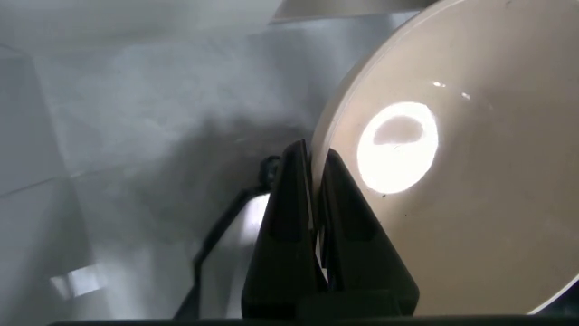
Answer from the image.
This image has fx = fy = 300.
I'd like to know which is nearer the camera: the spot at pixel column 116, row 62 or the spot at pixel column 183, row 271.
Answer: It's the spot at pixel column 116, row 62.
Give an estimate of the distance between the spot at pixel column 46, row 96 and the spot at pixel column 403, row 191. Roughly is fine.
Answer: They're about 677 millimeters apart.
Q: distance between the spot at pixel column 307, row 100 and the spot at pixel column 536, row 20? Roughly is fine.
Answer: approx 617 millimeters
